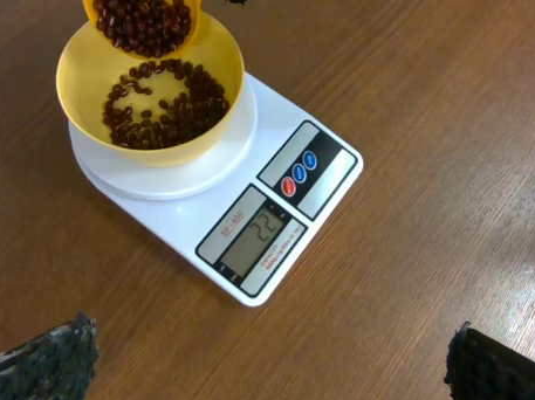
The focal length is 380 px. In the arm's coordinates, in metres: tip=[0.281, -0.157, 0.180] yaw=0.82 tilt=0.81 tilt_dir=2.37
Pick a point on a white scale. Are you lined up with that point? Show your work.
White scale: pixel (237, 206)
Spot straight below the gripper: (268, 350)
Offset right in the image ≈ -0.026 m
Offset up in the image ≈ 0.101 m
Image right, in the arm's axes = (cos(yaw), sin(yaw)) = (cos(0.82), sin(0.82)) = (0.682, 0.731)
Image up, in the arm's axes = (-sin(yaw), cos(yaw)) = (-0.731, 0.682)
Move = offset right * image right + offset up * image up = -0.026 * (0.682, 0.731) + 0.101 * (-0.731, 0.682) = (-0.092, 0.050) m
Goal = tip + move = (0.281, -0.157) + (-0.092, 0.050) = (0.189, -0.107) m
Length of the move = sqrt((-0.092)^2 + 0.050^2) = 0.105 m
Lined up (within 0.02 m)? 0.105 >= 0.02, so no
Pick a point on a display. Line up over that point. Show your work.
Display: pixel (245, 252)
Spot straight below the gripper: (268, 350)
Offset right in the image ≈ -0.018 m
Offset up in the image ≈ 0.068 m
Image right, in the arm's axes = (cos(yaw), sin(yaw)) = (cos(0.82), sin(0.82)) = (0.682, 0.731)
Image up, in the arm's axes = (-sin(yaw), cos(yaw)) = (-0.731, 0.682)
Move = offset right * image right + offset up * image up = -0.018 * (0.682, 0.731) + 0.068 * (-0.731, 0.682) = (-0.062, 0.033) m
Goal = tip + move = (0.281, -0.157) + (-0.062, 0.033) = (0.219, -0.124) m
Length of the move = sqrt((-0.062)^2 + 0.033^2) = 0.070 m
Lined up to begin with (within 0.02 m)? 0.070 >= 0.02, so no
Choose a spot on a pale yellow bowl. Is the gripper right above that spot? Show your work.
Pale yellow bowl: pixel (94, 64)
Spot straight below the gripper: (268, 350)
Offset right in the image ≈ -0.128 m
Offset up in the image ≈ 0.187 m
Image right, in the arm's axes = (cos(yaw), sin(yaw)) = (cos(0.82), sin(0.82)) = (0.682, 0.731)
Image up, in the arm's axes = (-sin(yaw), cos(yaw)) = (-0.731, 0.682)
Move = offset right * image right + offset up * image up = -0.128 * (0.682, 0.731) + 0.187 * (-0.731, 0.682) = (-0.224, 0.034) m
Goal = tip + move = (0.281, -0.157) + (-0.224, 0.034) = (0.057, -0.123) m
Length of the move = sqrt((-0.224)^2 + 0.034^2) = 0.227 m
Lined up (within 0.02 m)? 0.227 >= 0.02, so no
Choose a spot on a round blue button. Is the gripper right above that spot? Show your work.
Round blue button: pixel (309, 158)
Spot straight below the gripper: (268, 350)
Offset right in the image ≈ 0.030 m
Offset up in the image ≈ 0.145 m
Image right, in the arm's axes = (cos(yaw), sin(yaw)) = (cos(0.82), sin(0.82)) = (0.682, 0.731)
Image up, in the arm's axes = (-sin(yaw), cos(yaw)) = (-0.731, 0.682)
Move = offset right * image right + offset up * image up = 0.030 * (0.682, 0.731) + 0.145 * (-0.731, 0.682) = (-0.086, 0.121) m
Goal = tip + move = (0.281, -0.157) + (-0.086, 0.121) = (0.195, -0.036) m
Length of the move = sqrt((-0.086)^2 + 0.121^2) = 0.148 m
Lined up (within 0.02 m)? 0.148 >= 0.02, so no
